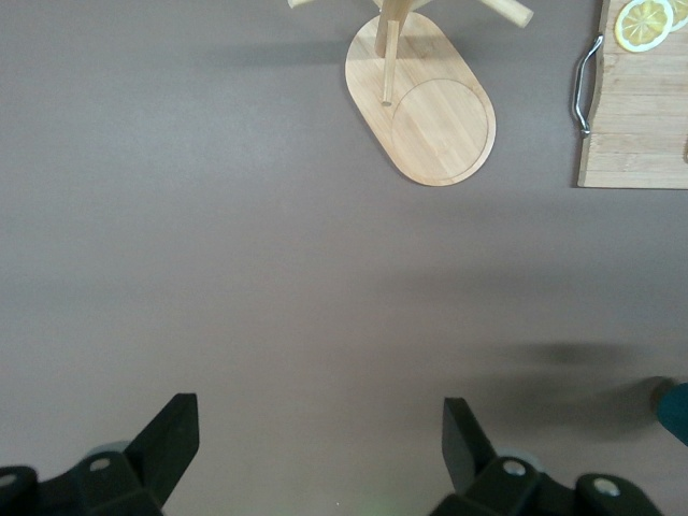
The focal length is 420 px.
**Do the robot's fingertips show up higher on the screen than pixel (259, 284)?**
no

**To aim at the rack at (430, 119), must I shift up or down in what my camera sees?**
up

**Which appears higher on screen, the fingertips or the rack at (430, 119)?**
the rack at (430, 119)

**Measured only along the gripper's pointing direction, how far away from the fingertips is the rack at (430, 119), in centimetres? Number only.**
36.7

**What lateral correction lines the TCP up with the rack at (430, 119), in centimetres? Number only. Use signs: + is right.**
11.2

